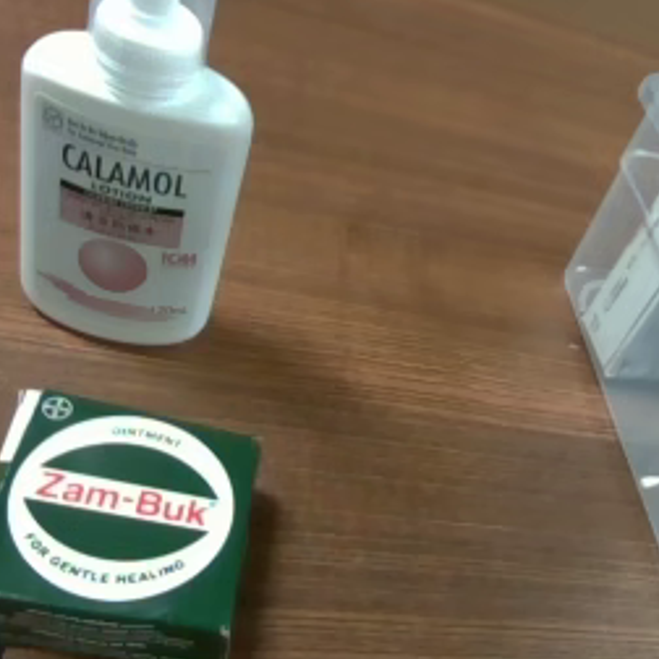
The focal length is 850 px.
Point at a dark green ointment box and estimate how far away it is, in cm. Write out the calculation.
Location: (100, 568)
Edges: (84, 651), (124, 408)
Span in pixels = √((124 − 84)² + (651 − 408)²) = 246 px
True span ≈ 6.4 cm
Depth = focal length × true span ÷ span in pixels = 850 × 6.4 ÷ 246 = 22.1 cm
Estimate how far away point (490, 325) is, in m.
0.359
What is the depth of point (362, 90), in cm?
45.4
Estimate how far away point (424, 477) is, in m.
0.293
